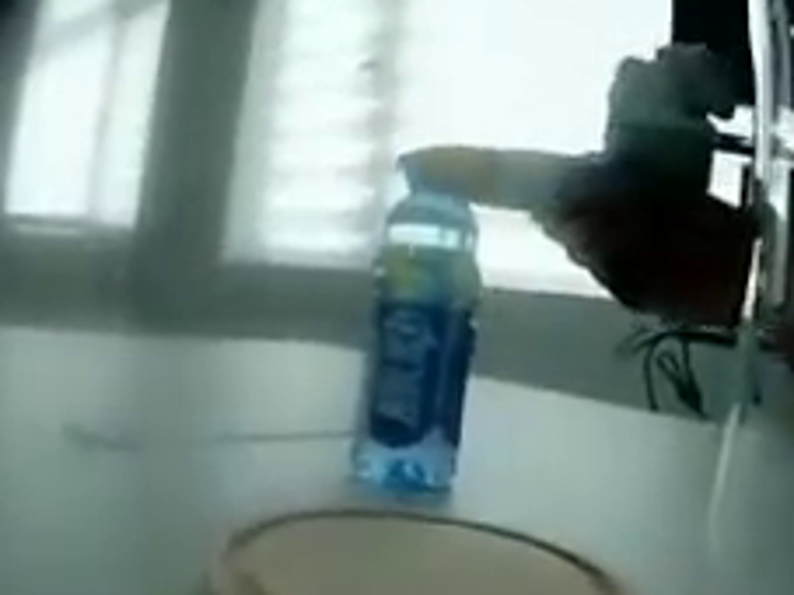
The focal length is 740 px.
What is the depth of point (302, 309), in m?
2.129
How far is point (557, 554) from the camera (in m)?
0.317
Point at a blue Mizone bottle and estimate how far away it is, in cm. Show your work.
Pixel: (428, 253)
Endpoints: (374, 335), (471, 347)
Size in the image = √((471 - 374)² + (347 - 335)²) = 98 px
Actual size ≈ 6.0 cm
Distance = focal length · actual size / size in the image = 740 · 6.0 / 98 = 45.3 cm
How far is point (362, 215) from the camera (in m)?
1.990
